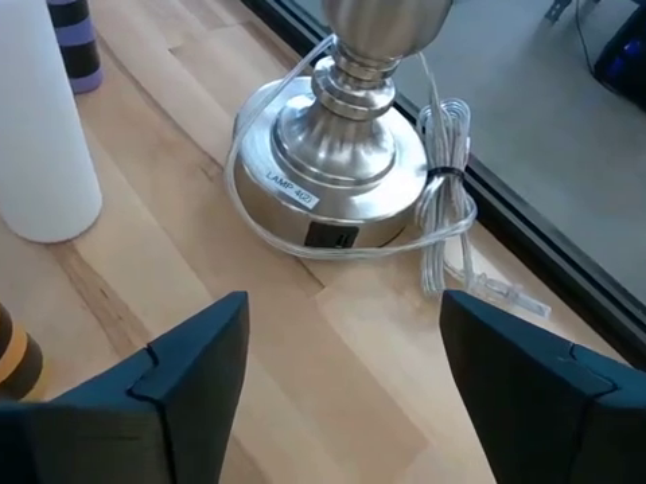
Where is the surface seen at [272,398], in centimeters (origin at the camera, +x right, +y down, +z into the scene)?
(-2.5, 7.7, 21.5)

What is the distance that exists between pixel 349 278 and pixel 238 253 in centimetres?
6.7

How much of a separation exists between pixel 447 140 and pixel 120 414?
274mm

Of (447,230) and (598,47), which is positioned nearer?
(447,230)

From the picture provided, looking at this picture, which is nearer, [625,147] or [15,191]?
[15,191]

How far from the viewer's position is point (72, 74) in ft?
0.928

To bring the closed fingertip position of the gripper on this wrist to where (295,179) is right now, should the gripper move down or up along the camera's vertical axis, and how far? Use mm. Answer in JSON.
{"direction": "up", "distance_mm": 53}

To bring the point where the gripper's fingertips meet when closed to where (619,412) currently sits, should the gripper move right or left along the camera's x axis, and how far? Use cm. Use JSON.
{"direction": "right", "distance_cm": 2.9}

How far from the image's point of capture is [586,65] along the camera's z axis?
226.8 centimetres

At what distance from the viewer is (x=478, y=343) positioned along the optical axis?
3.48 inches

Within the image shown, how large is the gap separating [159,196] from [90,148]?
0.058 m

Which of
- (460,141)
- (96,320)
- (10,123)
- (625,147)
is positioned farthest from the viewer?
(625,147)

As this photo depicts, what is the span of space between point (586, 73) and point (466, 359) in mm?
2648

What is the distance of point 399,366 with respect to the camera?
239mm

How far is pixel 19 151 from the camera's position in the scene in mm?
179

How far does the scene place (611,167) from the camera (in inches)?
72.04

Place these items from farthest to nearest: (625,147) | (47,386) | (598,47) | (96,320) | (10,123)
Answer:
(598,47) > (625,147) > (96,320) > (47,386) > (10,123)

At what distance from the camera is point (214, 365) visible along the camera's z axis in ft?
0.257

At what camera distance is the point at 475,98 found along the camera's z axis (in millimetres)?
1900

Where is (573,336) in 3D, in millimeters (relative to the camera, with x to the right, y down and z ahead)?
(155, 58, 271)

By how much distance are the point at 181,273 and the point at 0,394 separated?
98mm

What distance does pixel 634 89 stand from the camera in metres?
2.108

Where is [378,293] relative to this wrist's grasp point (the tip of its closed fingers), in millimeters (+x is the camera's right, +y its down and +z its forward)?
(25, 13, 152)

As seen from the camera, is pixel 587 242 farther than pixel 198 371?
Yes

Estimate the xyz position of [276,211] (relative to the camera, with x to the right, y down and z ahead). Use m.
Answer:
(-0.026, -0.017, 0.246)

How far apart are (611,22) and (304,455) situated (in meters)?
3.219

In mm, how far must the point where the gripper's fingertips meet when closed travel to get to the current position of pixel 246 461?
128
